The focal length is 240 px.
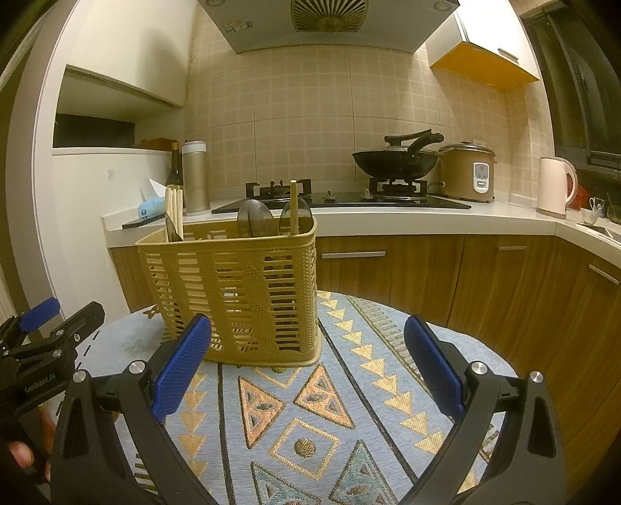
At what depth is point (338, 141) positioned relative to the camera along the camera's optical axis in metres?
0.980

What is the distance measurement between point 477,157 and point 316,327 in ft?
3.054

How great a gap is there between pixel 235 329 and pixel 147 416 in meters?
0.188

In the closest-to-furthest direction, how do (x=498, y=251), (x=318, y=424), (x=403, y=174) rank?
1. (x=318, y=424)
2. (x=498, y=251)
3. (x=403, y=174)

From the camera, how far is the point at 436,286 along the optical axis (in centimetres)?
56.2

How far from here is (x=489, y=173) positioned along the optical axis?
2.401 feet

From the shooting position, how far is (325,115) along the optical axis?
0.943 meters

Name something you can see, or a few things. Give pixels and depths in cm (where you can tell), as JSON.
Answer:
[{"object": "rice cooker", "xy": [468, 173], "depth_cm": 76.2}, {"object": "gold canister", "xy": [195, 178], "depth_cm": 56.5}, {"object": "kitchen counter", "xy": [388, 222], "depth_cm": 49.3}, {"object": "white kettle", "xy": [555, 186]}, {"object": "black wok", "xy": [396, 159], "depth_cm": 65.4}]

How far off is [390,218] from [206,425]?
484 millimetres

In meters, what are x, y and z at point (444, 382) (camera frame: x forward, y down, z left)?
(0.062, 0.043, -0.046)

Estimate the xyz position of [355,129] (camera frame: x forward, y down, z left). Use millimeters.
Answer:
(960, -555, -208)

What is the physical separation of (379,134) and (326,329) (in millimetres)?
970

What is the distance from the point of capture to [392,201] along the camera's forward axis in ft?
2.096

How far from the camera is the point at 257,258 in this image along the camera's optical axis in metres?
0.192

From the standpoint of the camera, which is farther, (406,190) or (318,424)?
(406,190)

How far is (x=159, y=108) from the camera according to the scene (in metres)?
0.822

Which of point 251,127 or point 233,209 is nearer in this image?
point 233,209

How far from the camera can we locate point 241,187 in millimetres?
1052
